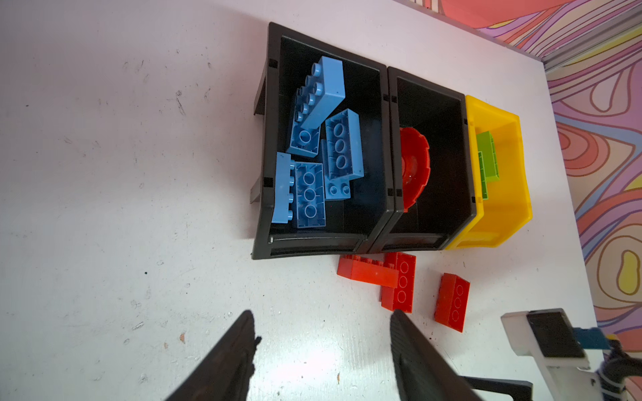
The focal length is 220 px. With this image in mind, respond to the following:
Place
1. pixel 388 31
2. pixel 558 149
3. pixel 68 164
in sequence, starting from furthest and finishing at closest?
pixel 558 149 > pixel 388 31 > pixel 68 164

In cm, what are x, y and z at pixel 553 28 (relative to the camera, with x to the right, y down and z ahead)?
(53.2, -36.1, 51.3)

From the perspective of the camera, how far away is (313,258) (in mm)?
252

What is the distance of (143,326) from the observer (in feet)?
0.608

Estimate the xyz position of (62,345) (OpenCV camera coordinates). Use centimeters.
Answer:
(-19.1, 10.3, 16.5)

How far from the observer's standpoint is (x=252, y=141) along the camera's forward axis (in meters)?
0.242

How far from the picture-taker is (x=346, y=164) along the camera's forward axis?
0.743 ft

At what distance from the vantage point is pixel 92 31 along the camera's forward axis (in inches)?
7.78

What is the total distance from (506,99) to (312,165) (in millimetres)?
487

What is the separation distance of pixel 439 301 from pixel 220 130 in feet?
1.137

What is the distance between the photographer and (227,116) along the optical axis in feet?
0.770

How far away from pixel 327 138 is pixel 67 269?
0.242 meters

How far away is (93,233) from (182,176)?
0.077 meters

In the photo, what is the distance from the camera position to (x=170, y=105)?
214mm

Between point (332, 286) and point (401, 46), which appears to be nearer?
point (332, 286)

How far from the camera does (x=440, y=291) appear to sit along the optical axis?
324mm

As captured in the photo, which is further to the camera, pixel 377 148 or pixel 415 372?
pixel 377 148

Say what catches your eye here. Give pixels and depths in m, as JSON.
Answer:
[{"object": "yellow bin", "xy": [508, 180], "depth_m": 0.335}, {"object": "side-lying brick", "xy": [368, 274], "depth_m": 0.245}, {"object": "end black bin", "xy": [312, 242], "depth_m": 0.214}, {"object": "containers", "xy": [382, 239], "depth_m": 0.235}, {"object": "studs-down brick", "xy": [403, 281], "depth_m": 0.276}]
